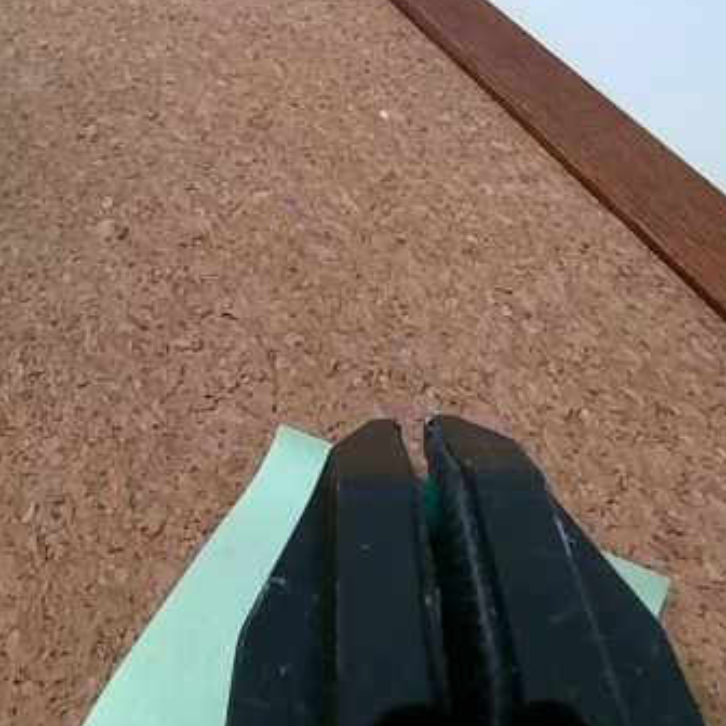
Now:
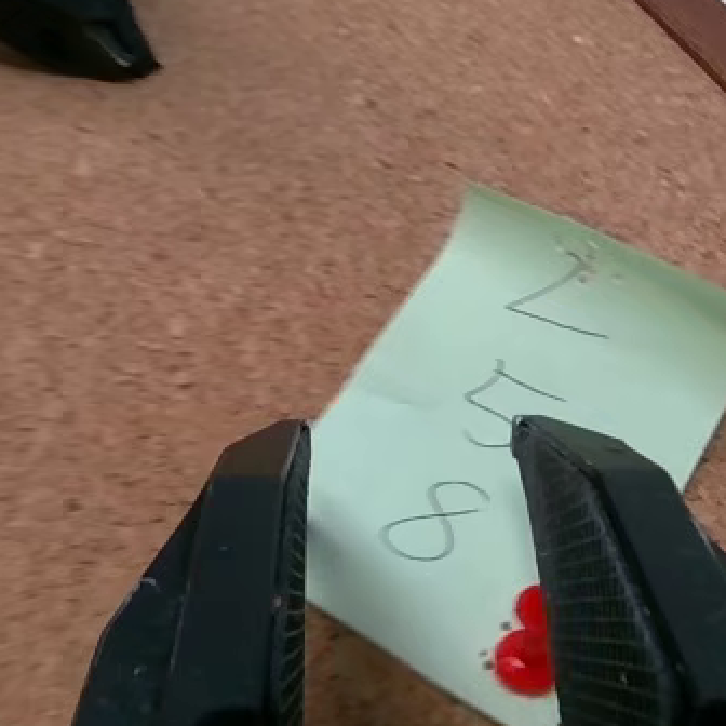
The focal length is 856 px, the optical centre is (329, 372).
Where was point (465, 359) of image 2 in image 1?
hidden
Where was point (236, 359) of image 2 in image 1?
out of view
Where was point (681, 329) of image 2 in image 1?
hidden
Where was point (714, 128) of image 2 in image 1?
[558, 223]
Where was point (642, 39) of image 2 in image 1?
[462, 107]
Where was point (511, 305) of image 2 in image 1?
hidden
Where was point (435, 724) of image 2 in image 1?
out of view
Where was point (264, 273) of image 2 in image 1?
out of view
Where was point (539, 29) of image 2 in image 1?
[336, 104]
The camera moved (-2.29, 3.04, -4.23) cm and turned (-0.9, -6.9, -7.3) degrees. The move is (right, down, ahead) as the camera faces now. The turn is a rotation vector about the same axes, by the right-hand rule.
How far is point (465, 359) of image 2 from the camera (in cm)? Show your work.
Same point in image 1: hidden, so can't triangulate
Estimated depth ≈ 13.8 cm
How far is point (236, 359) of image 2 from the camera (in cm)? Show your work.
Same point in image 1: out of view, so can't triangulate
Estimated depth ≈ 14.0 cm
